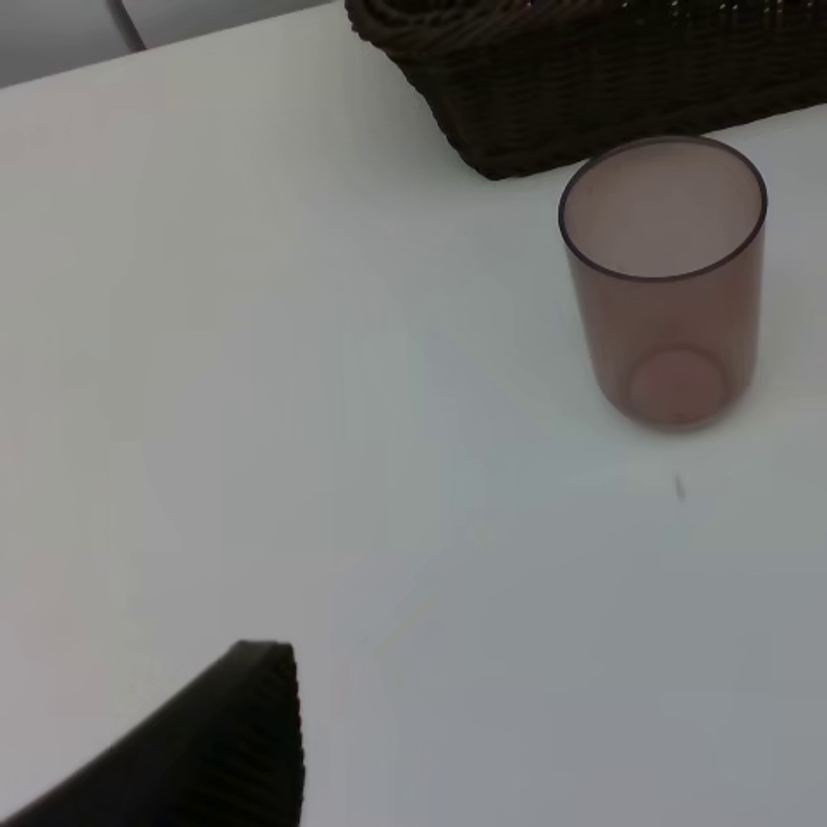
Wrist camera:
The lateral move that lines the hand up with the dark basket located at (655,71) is 4.0 cm right.
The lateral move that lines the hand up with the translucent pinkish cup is 3.0 cm right.
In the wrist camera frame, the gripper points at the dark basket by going up.
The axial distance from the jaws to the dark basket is 37.7 cm.
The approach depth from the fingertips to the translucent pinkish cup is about 21.3 cm.
